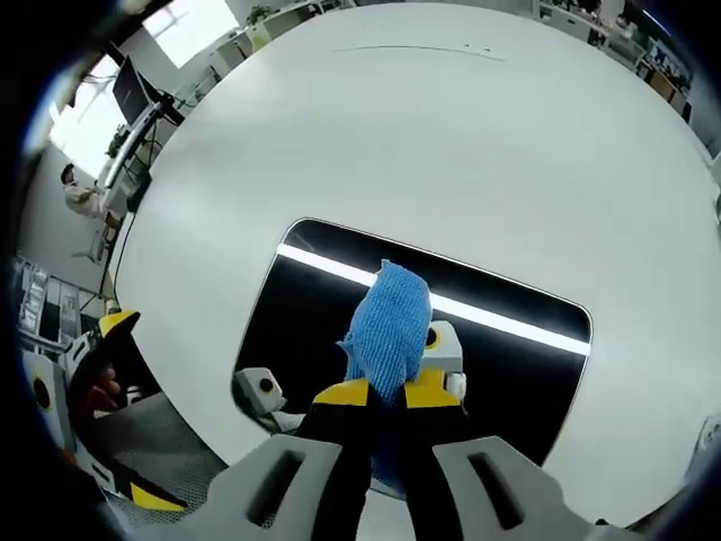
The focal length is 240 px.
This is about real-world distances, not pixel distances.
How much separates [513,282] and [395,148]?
141mm

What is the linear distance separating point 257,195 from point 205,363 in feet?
0.55

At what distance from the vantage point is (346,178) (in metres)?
0.18

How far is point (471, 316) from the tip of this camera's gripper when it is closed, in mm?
55

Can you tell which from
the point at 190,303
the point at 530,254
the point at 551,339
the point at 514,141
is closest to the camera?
the point at 551,339

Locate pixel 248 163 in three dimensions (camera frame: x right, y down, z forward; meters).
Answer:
(-0.143, -0.125, 0.222)

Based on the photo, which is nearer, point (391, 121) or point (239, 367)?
point (239, 367)

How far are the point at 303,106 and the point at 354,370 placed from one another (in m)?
0.30

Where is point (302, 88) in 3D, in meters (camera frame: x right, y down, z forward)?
(-0.104, -0.270, 0.256)

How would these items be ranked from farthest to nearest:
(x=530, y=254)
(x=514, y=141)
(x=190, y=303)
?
(x=190, y=303) → (x=514, y=141) → (x=530, y=254)

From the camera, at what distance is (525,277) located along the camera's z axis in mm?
131

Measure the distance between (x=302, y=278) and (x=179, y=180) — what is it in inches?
12.86

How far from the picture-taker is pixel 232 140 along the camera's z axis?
0.829ft

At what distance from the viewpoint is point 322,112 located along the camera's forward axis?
22.1 cm

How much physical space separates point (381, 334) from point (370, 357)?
12 mm

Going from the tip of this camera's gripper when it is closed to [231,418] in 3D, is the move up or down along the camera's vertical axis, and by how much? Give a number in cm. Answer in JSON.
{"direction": "down", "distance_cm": 6.7}

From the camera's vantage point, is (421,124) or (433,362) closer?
(433,362)

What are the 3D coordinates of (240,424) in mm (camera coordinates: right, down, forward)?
(-110, 124, 143)

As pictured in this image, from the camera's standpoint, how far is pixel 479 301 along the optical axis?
0.13 m

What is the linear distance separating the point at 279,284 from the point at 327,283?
0.04 metres

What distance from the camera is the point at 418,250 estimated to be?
0.481 ft

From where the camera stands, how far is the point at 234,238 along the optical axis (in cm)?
19.2

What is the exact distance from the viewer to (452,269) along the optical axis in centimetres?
13.9

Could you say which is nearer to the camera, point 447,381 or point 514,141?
point 447,381

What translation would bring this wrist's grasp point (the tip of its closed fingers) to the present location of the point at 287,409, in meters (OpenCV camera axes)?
(-0.070, 0.038, 0.008)

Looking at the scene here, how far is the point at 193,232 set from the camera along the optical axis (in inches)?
8.41

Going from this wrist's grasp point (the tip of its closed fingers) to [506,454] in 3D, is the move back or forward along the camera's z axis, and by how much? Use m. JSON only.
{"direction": "back", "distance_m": 0.082}
